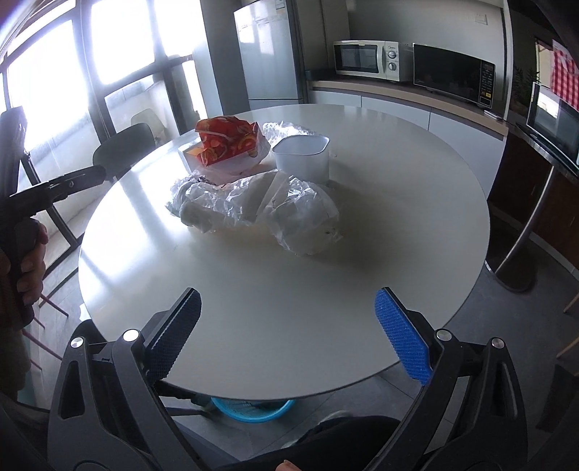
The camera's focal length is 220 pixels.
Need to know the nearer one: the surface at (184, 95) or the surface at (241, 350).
The surface at (241, 350)

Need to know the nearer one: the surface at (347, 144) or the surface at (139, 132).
The surface at (347, 144)

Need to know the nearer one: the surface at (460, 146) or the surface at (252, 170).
The surface at (252, 170)

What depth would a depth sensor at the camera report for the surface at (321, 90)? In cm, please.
Around 116.9 cm

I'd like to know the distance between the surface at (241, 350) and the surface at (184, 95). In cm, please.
Around 223.9 cm

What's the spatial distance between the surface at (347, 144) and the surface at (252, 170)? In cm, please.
Around 18.1 cm

